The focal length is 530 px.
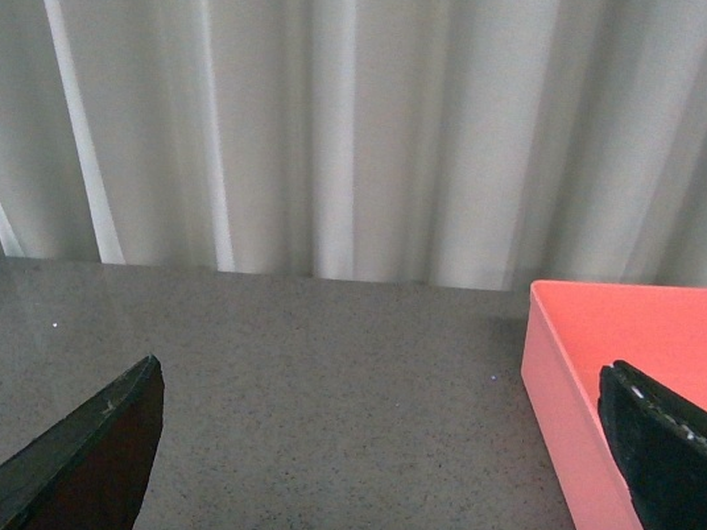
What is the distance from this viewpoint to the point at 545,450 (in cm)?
45.6

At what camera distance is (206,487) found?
0.415m

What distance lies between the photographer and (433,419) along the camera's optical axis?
48.2cm

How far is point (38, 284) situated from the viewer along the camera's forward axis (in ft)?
2.188

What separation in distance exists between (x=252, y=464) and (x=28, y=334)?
1.083ft

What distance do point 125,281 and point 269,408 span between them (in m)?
0.311

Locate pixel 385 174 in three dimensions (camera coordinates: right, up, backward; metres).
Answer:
(0.038, 0.107, -0.621)

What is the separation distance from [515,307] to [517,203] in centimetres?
12.5

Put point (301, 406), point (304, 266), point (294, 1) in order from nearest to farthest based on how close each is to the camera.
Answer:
point (301, 406)
point (294, 1)
point (304, 266)

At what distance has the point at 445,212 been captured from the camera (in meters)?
0.655

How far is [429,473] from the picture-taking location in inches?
16.99

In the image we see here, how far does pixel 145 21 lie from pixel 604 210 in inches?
22.41

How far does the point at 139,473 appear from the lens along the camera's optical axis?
0.089 meters

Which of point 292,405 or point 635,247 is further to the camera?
point 635,247

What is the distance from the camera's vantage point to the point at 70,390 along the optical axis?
0.501 m

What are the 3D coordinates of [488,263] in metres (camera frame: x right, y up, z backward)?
(0.169, 0.003, -0.668)

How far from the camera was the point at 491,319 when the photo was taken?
618mm

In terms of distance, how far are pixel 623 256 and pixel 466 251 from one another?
18.2 centimetres

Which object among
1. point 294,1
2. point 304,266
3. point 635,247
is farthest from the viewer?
point 304,266

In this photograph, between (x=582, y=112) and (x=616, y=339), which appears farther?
(x=582, y=112)

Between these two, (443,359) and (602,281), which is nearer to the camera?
(443,359)

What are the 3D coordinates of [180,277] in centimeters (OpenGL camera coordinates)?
(-23.0, -1.7, -68.7)

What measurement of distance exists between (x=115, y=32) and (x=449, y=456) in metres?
0.555
